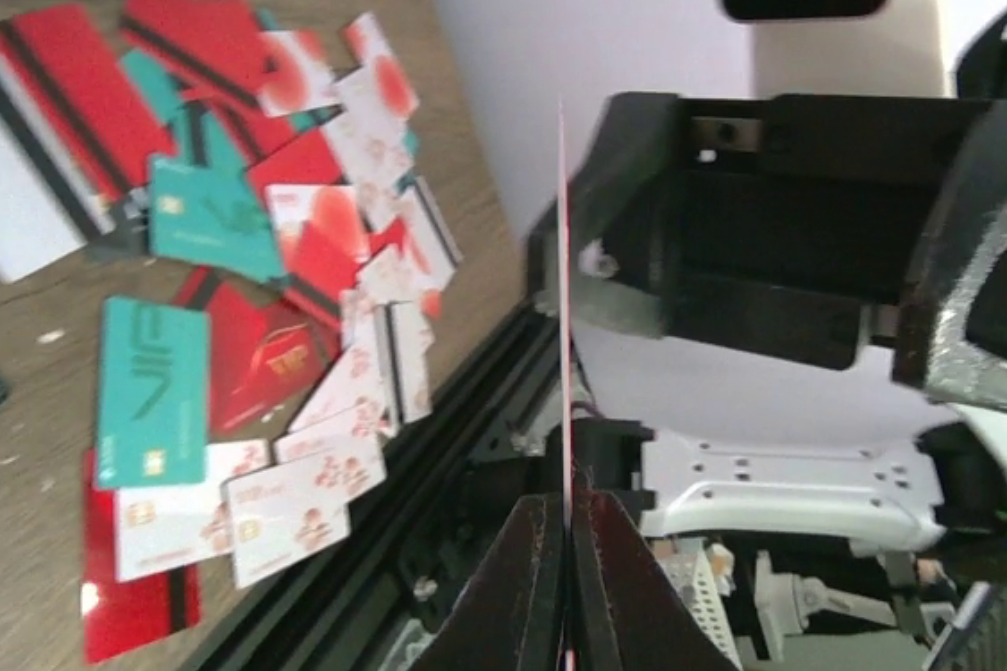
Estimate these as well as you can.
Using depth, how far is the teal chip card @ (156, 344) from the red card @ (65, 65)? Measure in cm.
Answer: 13.6 centimetres.
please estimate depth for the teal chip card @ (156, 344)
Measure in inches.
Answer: 13.1 inches.
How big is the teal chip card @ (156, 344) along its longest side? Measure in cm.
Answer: 8.5 centimetres.
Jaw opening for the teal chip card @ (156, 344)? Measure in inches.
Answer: 2.0 inches.
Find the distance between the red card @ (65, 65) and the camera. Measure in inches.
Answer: 12.7 inches.
